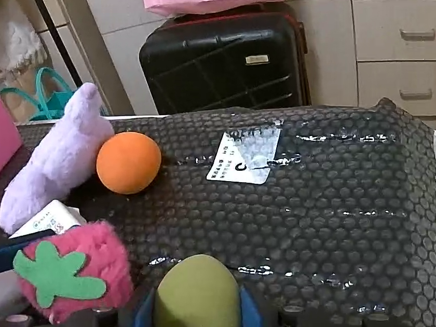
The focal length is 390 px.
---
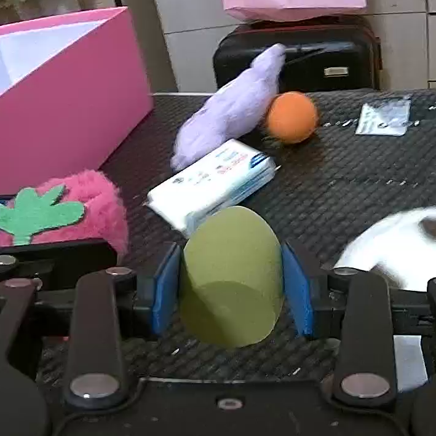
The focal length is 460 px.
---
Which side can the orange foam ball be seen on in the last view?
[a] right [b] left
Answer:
[a] right
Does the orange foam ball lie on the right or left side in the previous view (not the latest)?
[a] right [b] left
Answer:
[b] left
